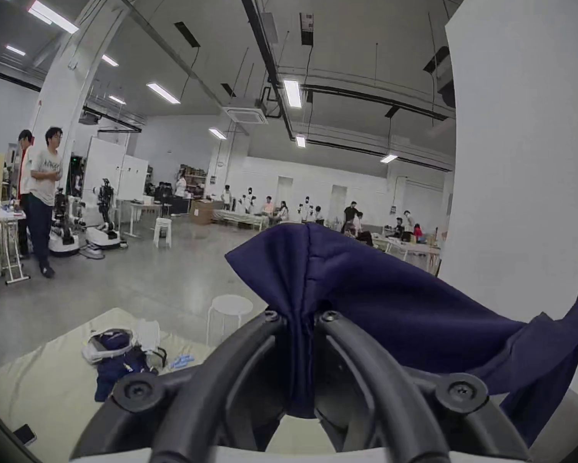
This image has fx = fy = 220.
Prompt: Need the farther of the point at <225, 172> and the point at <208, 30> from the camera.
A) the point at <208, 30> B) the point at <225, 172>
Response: B

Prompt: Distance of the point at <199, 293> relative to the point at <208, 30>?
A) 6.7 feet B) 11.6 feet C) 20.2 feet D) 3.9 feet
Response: C

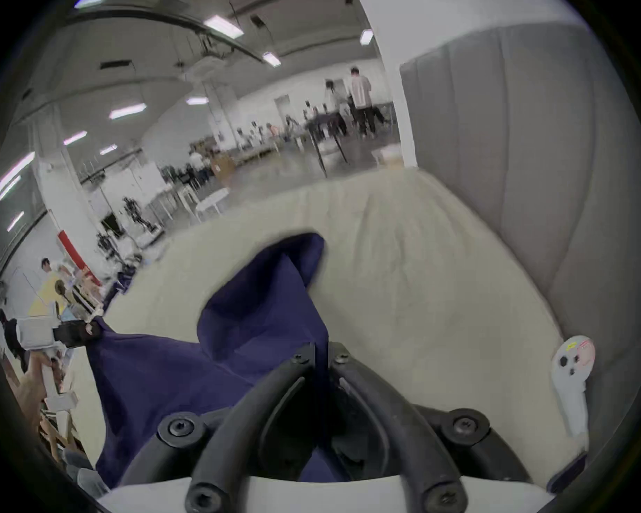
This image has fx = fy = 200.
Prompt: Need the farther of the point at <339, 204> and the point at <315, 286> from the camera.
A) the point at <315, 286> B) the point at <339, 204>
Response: B

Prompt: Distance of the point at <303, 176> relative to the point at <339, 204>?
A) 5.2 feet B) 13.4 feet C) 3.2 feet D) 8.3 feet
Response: D

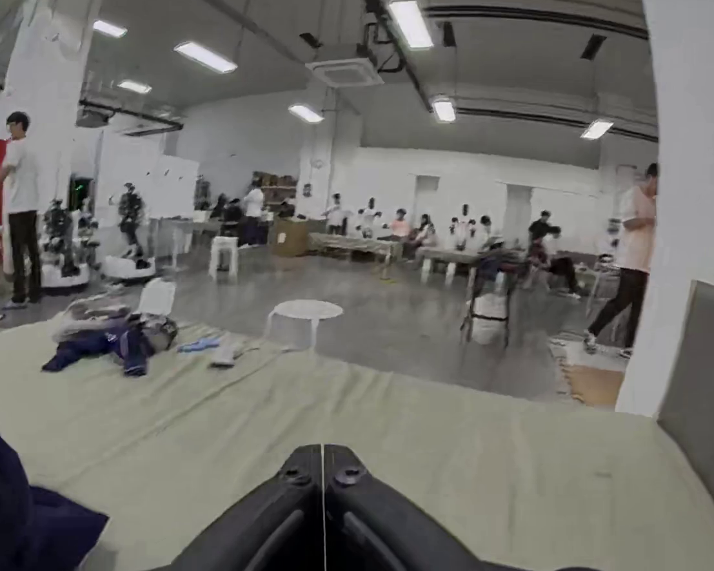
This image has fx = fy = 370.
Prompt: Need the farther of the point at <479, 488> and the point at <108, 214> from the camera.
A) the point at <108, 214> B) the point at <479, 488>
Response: A

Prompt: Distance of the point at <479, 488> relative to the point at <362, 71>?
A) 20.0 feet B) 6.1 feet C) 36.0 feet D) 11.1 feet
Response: A

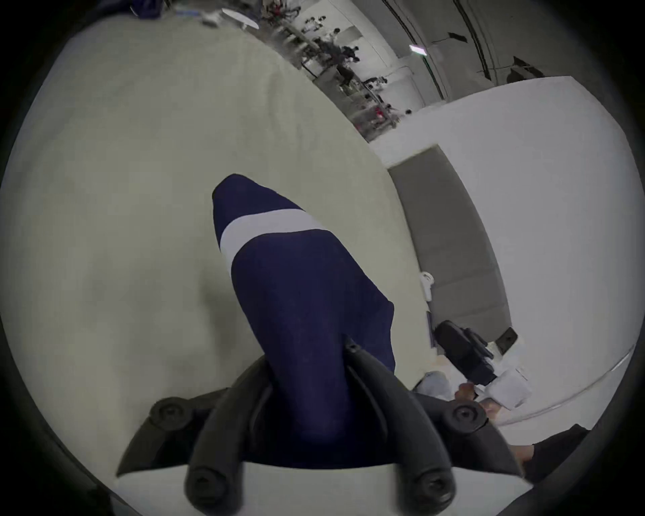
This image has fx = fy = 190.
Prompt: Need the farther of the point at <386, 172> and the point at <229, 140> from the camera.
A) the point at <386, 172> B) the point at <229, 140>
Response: A

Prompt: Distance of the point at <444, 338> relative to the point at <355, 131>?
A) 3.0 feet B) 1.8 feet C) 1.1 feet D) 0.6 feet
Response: A

